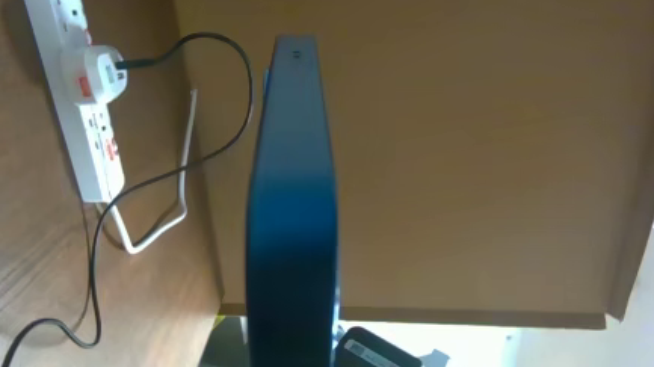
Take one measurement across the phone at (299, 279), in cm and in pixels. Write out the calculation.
Actual span ≈ 1.1 cm
Edges: (245, 279), (337, 279)
Span in pixels = 337 - 245 = 92 px
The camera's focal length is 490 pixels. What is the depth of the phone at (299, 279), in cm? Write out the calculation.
Depth = focal length × actual span / span in pixels = 490 × 1.1 / 92 = 5.9 cm
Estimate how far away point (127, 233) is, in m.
0.61
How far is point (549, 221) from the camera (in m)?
0.86
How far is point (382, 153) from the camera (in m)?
0.84
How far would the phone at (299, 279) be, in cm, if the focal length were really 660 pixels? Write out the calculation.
Depth = focal length × actual span / span in pixels = 660 × 1.1 / 92 = 7.9 cm
